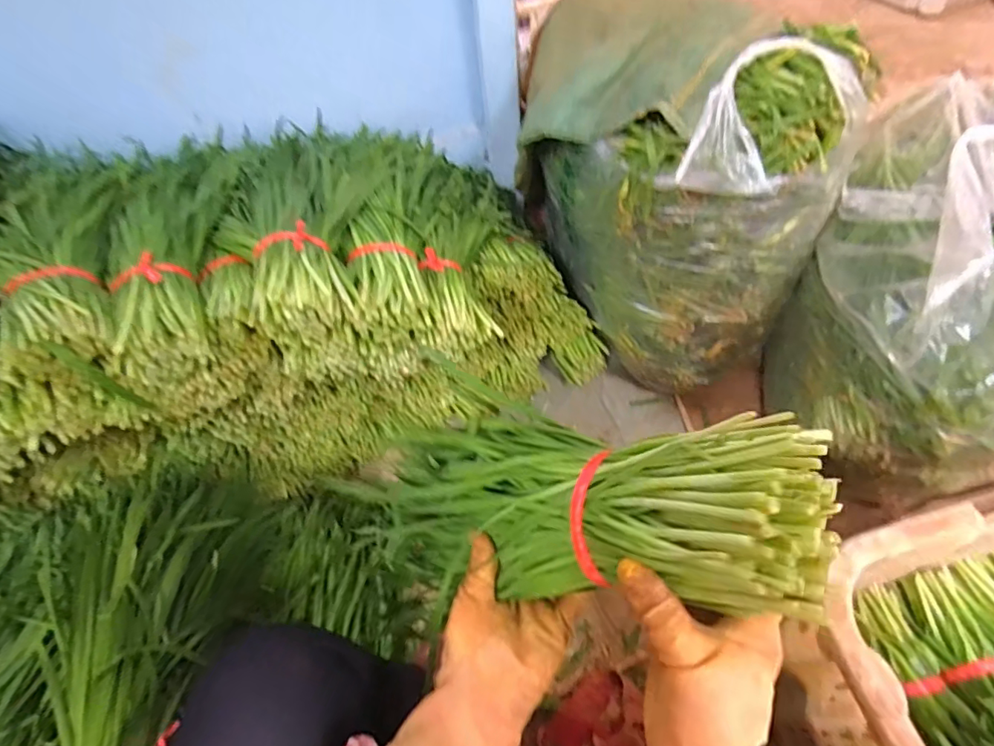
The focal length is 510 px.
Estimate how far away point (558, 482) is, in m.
0.338
